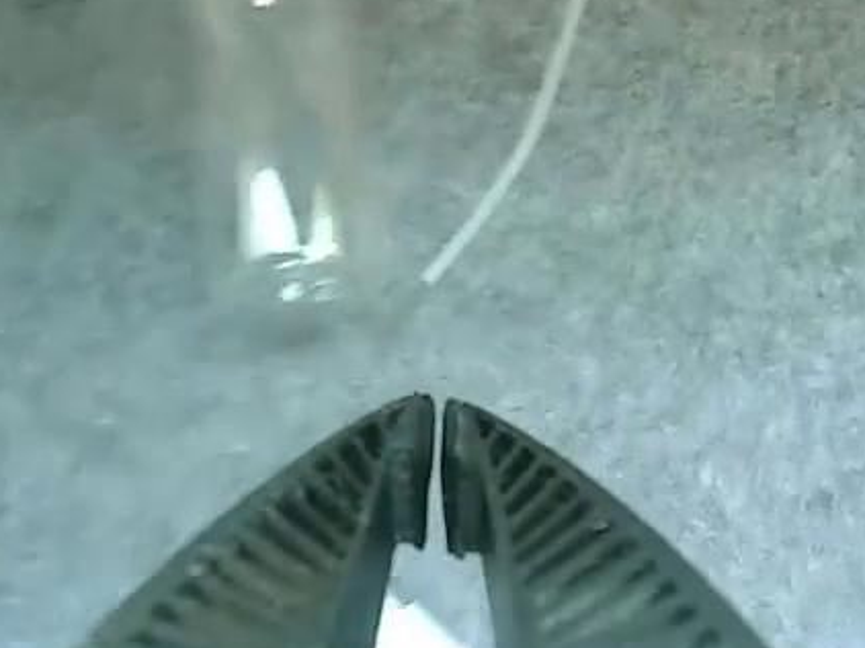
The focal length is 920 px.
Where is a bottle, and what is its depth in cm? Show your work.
Location: (285, 206)
Opposite edges: (202, 101), (351, 94)
Span in the image = sqrt((351 - 202)**2 + (101 - 94)**2) = 149 px
Actual span ~ 4.0 cm
Distance = focal length * actual span / span in the image = 920 * 4.0 / 149 = 24.7 cm
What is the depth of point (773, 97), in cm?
24.6
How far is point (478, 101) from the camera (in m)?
0.248
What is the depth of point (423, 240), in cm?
23.8
